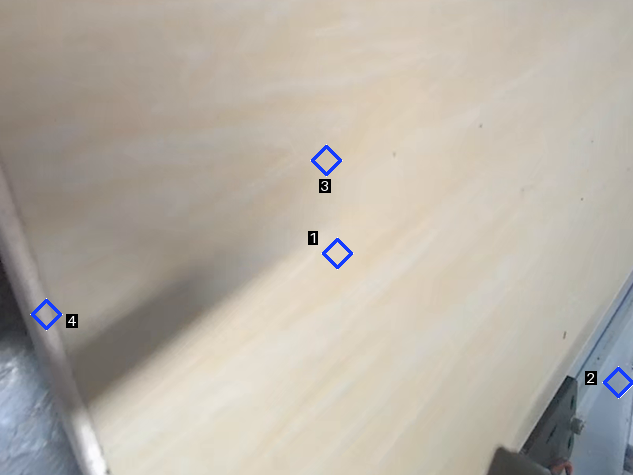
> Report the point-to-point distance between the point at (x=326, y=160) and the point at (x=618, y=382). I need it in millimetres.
Approx. 484 millimetres.
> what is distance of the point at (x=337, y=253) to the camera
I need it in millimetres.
Approx. 151 millimetres.
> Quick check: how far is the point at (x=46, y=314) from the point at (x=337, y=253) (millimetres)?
Approx. 82 millimetres.
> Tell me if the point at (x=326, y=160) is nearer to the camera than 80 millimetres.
No.
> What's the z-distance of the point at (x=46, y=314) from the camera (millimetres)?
Approx. 90 millimetres.
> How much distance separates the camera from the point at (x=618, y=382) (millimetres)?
Approx. 530 millimetres.
